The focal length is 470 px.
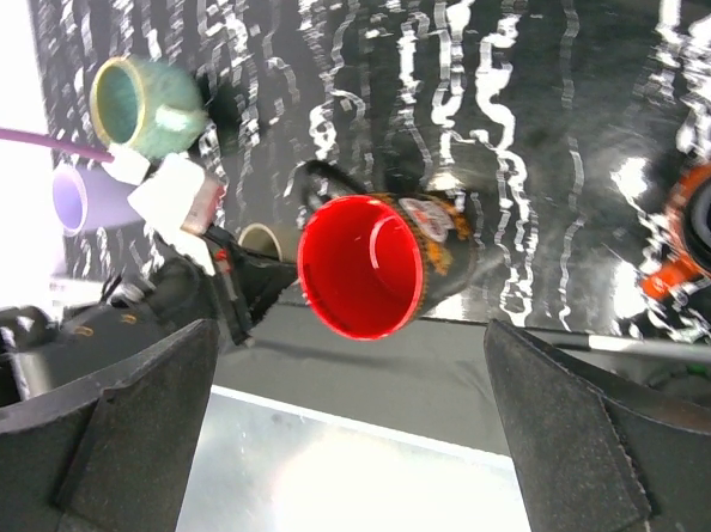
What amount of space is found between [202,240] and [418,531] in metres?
0.371

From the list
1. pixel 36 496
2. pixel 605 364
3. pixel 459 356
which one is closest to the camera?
pixel 36 496

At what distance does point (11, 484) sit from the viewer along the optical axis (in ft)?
0.197

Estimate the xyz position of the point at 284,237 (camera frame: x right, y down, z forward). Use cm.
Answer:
(-7.2, -2.9, 47.3)

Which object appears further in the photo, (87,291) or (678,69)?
(87,291)

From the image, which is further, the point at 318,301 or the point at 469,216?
the point at 469,216

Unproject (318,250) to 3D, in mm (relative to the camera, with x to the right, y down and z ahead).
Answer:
(-28, -12, 365)

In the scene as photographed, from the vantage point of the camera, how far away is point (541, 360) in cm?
10.4

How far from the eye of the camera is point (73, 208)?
0.567m

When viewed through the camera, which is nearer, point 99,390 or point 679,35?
point 99,390

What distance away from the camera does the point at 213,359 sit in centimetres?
14.6

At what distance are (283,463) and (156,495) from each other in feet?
1.658

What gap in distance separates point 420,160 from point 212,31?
11.55 inches

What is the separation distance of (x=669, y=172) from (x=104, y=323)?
36.9 centimetres

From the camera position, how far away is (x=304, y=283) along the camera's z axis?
360 mm

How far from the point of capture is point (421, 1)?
0.389 m

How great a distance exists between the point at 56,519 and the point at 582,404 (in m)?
0.089

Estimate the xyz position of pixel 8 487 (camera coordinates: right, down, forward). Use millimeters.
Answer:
(-45, 29, 60)

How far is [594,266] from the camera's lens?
353mm

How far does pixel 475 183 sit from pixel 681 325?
0.600 feet

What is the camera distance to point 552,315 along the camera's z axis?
37.5 centimetres

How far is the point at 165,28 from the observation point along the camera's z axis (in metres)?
0.556

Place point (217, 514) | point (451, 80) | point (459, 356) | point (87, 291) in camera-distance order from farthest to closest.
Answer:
point (87, 291)
point (217, 514)
point (459, 356)
point (451, 80)
